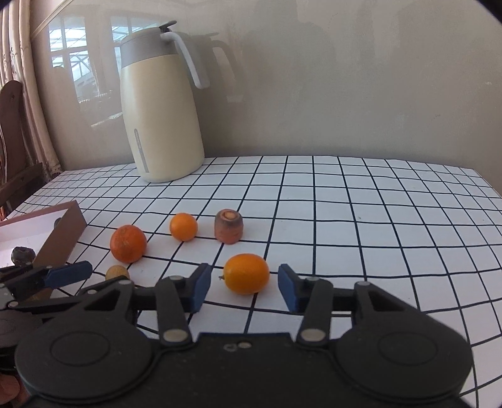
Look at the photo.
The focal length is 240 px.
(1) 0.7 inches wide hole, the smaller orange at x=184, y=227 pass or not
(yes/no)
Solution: No
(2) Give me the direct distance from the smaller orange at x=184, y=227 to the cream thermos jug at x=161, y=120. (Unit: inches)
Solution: 8
